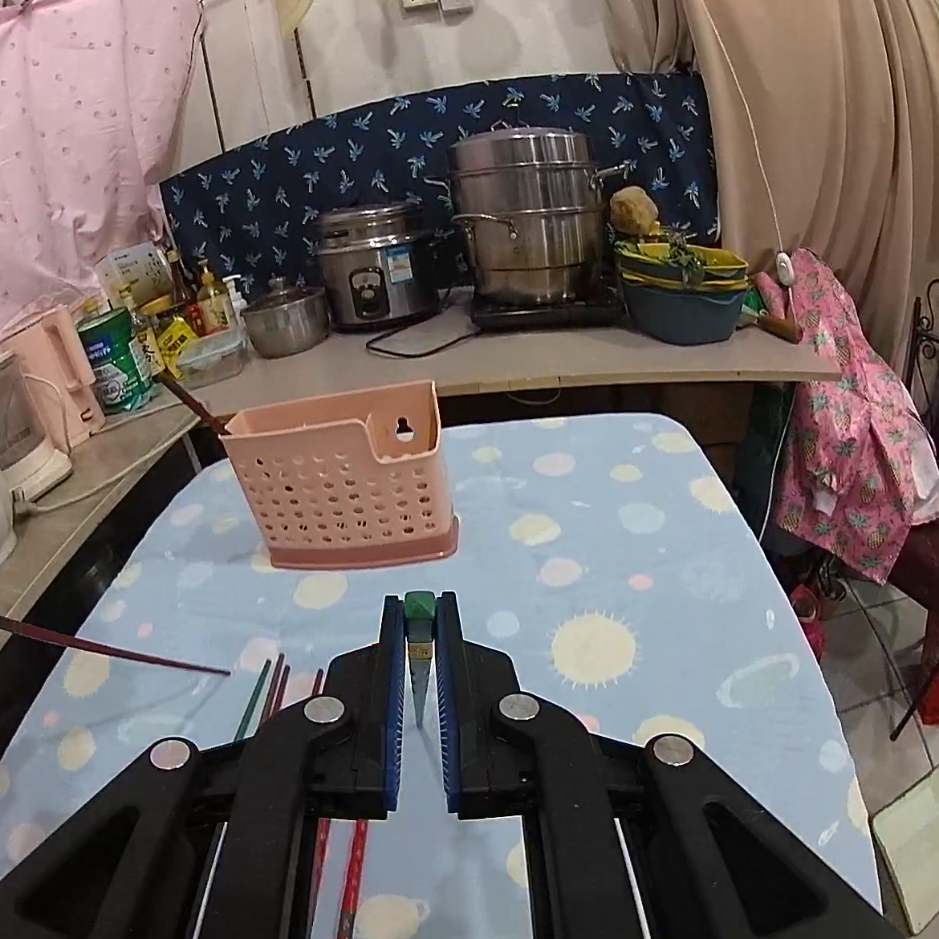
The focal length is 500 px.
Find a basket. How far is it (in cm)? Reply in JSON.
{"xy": [343, 481], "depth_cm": 41.0}
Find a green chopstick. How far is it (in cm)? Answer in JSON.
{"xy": [249, 709], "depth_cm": 33.6}
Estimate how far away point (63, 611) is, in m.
0.613
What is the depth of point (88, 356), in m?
0.807
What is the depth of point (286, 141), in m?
0.993
